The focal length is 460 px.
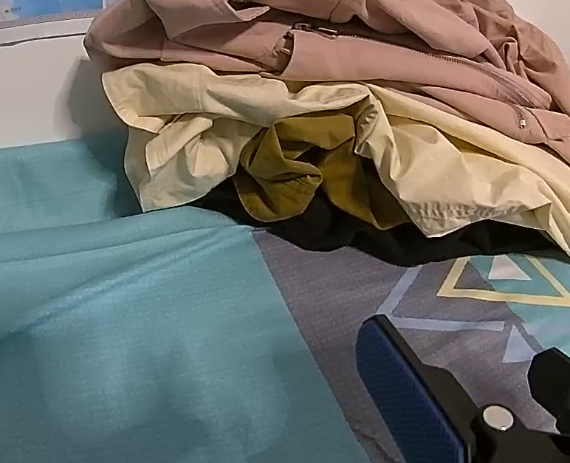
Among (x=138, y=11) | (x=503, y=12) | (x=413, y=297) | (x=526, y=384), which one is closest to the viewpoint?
(x=138, y=11)

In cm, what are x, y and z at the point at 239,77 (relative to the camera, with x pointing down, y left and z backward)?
(-9.7, 2.6, -27.8)

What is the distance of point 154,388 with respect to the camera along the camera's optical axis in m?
0.229

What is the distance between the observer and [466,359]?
0.275m

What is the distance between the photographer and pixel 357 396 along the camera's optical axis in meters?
0.246

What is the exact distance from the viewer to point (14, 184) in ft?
1.105

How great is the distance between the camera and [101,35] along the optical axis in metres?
0.240

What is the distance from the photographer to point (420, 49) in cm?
31.2

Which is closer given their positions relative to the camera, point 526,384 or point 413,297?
point 526,384

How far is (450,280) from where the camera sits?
0.335 meters

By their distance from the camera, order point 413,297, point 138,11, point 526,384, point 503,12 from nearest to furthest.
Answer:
point 138,11 → point 526,384 → point 413,297 → point 503,12

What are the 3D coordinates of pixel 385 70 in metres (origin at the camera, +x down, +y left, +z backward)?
(-0.107, -0.073, -0.295)

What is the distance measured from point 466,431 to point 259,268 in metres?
0.251

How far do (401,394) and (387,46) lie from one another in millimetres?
266

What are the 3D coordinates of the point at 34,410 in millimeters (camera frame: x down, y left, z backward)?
(98, 125, -199)

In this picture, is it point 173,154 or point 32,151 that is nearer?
point 173,154

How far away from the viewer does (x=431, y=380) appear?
0.089 metres

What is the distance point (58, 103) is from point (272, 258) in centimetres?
21.7

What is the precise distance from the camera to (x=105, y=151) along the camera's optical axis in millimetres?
361

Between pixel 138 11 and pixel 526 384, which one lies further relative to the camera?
pixel 526 384

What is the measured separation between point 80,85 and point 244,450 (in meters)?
0.303

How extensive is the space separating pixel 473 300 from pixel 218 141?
22.0 centimetres

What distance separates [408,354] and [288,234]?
252 millimetres
